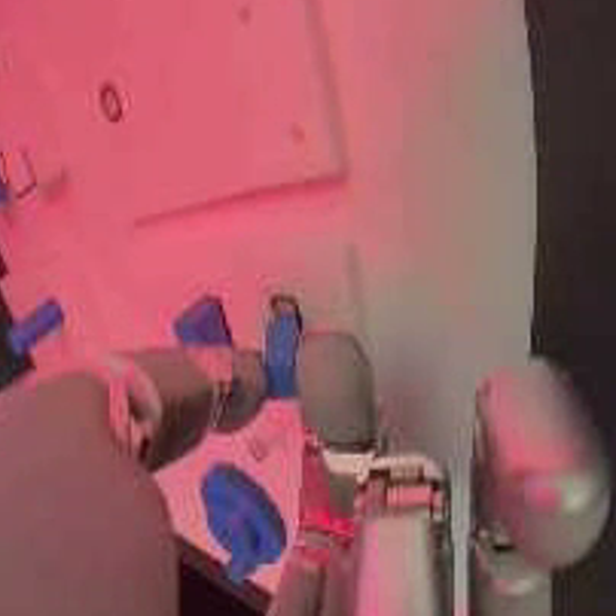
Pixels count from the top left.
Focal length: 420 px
Operator: Give the 3D distance separating the point at column 205, row 157 and the point at column 504, row 309. No need to be exact. Tell me briefly.
Robot: ~10 cm
Operator: Give the 3D distance separating the point at column 562, row 294 and the point at column 428, row 394. No need to be exact. Tell me briefly.
Robot: ~5 cm
Operator: Give the 3D distance separating the point at column 190, row 44 and the point at column 120, row 47. No need to be exact. Tell me briefly.
Robot: ~4 cm
Operator: Which is closer to the camera if you compare the point at column 120, row 47 and the point at column 562, row 294? Tell me briefly.
Robot: Should be the point at column 562, row 294.
Operator: i need the depth for the point at column 190, row 44
No need to be exact. Tell me briefly.
Robot: Somewhere near 12 cm.
Operator: Distance from camera: which is greater, the point at column 504, row 309 or the point at column 89, row 279? Tell me briefly.
Robot: The point at column 89, row 279 is further away.
Operator: Does the gap between the lens and the point at column 428, row 394 exceed 20 cm?
Robot: Nope.
Operator: What is the depth value of the point at column 205, row 157? No need to be exact. Tell me briefly.
Robot: The depth is 14 cm.
